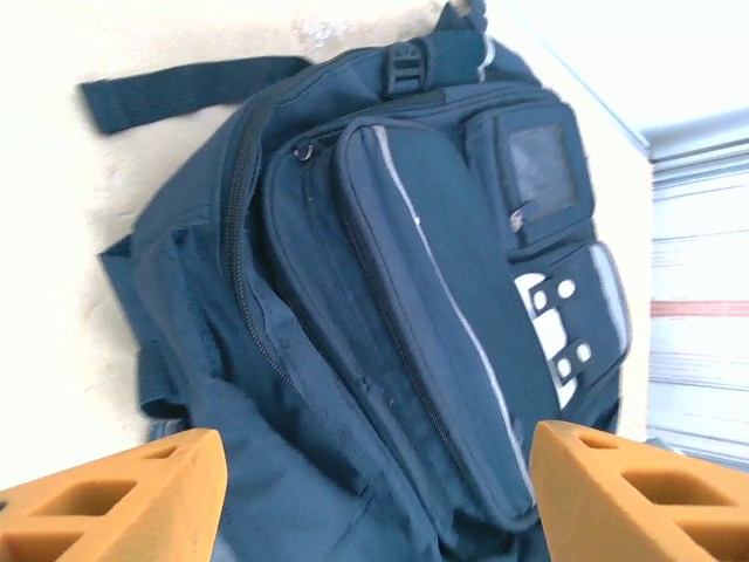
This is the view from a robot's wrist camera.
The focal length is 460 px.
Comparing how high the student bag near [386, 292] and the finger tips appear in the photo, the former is higher.
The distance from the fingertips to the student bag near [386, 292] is 11.8 centimetres.
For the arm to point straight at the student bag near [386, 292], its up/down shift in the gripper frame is 2.5 centimetres down.
